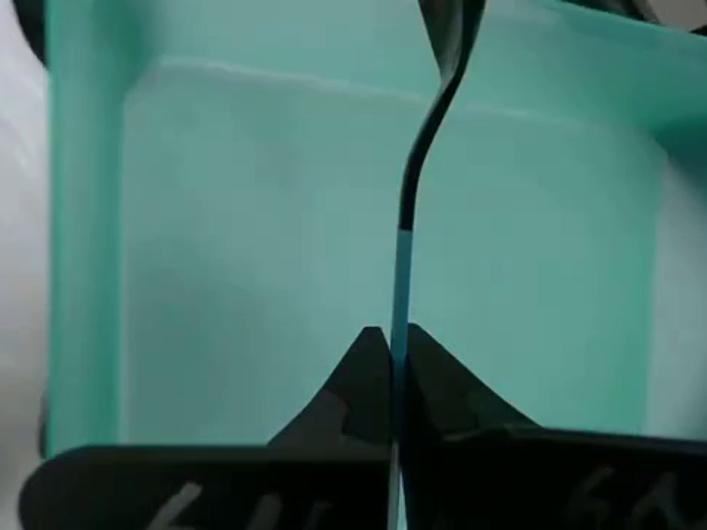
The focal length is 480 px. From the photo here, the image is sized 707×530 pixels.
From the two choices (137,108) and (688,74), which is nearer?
(137,108)

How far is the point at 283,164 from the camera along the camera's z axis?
0.558 ft

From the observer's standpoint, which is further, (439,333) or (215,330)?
(439,333)

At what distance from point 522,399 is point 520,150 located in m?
0.11

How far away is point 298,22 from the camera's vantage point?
0.510ft

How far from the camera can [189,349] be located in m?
0.16

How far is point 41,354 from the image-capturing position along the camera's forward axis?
0.479 ft

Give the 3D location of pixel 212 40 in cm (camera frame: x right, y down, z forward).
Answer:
(-4.7, -7.4, 15.6)

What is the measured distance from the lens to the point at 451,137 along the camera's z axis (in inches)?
7.65

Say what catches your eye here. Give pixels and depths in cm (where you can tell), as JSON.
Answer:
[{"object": "teal-handled spoon", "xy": [421, 133]}, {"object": "teal tray", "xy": [223, 221], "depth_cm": 16.2}]

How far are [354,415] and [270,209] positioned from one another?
115 millimetres

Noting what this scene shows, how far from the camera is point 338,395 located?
2.82 inches

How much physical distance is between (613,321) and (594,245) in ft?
0.12

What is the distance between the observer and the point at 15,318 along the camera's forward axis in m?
0.14

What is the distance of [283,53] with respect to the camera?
0.16m

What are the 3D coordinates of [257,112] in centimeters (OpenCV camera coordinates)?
(-3.4, -5.4, 16.7)

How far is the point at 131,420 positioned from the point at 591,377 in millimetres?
195

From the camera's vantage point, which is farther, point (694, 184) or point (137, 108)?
point (694, 184)
